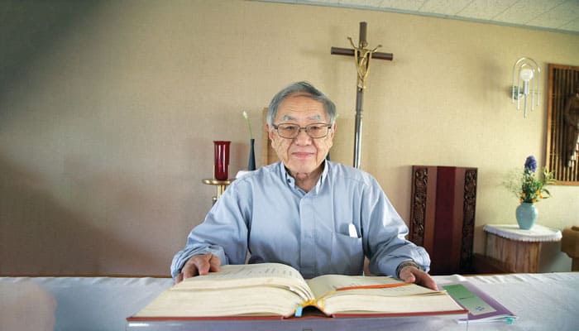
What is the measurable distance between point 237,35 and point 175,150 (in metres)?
1.22

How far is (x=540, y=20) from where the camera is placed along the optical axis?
2.98m

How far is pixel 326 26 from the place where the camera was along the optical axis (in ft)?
9.26

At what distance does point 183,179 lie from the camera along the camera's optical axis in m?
2.74

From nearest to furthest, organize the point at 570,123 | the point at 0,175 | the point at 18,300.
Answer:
the point at 18,300 → the point at 0,175 → the point at 570,123

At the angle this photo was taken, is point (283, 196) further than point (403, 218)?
No

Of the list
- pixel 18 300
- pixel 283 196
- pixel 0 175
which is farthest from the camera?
pixel 0 175

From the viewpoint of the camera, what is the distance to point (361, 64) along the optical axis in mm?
2637

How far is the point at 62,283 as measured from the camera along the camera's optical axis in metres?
0.91

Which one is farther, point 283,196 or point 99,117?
point 99,117

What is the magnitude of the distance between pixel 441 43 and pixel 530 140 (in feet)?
4.68

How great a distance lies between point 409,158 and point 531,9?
5.88 feet

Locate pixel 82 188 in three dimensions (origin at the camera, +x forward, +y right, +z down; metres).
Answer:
(2.66, -1.88, 0.21)

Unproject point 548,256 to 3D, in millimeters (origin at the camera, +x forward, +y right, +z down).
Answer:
(3193, 2828, 988)

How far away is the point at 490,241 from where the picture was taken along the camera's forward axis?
3059 mm

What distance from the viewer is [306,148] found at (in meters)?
1.17

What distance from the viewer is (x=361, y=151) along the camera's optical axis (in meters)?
2.92

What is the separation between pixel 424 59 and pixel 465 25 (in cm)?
57

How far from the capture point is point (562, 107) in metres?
3.14

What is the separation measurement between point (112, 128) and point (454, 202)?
332 cm

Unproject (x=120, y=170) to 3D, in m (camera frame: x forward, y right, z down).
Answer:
(2.68, -1.55, 0.05)

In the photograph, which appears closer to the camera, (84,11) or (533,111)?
(84,11)

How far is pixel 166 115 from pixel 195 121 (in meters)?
0.26
